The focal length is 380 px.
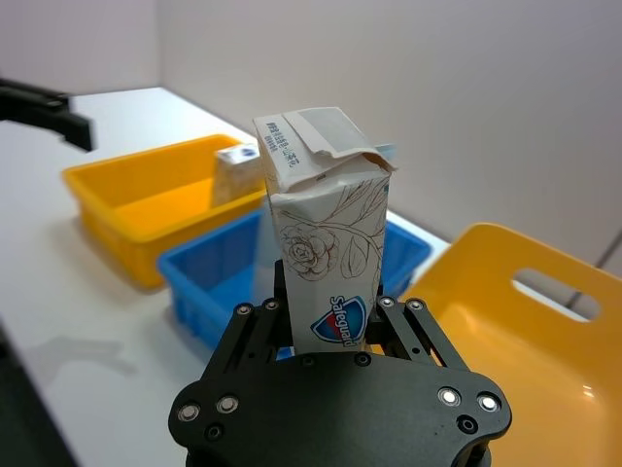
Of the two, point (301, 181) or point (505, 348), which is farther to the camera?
point (505, 348)

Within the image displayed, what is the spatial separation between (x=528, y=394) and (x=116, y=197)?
53.5 cm

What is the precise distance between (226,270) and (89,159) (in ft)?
1.228

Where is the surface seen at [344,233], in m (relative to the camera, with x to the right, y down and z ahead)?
(0.010, 0.001, 0.119)

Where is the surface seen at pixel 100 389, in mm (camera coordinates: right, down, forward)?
(-182, 136, 324)

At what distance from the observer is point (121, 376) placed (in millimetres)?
336

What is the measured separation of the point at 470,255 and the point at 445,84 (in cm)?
22.7

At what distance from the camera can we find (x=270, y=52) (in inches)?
26.12

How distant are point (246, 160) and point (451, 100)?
0.274m

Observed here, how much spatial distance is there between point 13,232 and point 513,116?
614mm

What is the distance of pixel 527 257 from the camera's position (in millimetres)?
388

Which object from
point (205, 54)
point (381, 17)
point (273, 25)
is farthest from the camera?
point (205, 54)

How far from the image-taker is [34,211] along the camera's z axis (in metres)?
0.488

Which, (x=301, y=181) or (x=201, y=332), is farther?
(x=201, y=332)

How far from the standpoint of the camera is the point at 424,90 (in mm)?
511

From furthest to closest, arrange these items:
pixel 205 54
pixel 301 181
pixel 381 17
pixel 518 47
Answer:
pixel 205 54 → pixel 381 17 → pixel 518 47 → pixel 301 181

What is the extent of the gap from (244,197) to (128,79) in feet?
2.129

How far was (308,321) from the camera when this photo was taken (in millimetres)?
138

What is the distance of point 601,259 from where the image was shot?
17.49 inches

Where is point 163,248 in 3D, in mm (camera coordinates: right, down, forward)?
(-154, 18, 393)

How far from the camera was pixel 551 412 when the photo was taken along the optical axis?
0.364m

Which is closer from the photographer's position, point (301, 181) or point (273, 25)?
point (301, 181)

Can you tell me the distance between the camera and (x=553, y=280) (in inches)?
19.42
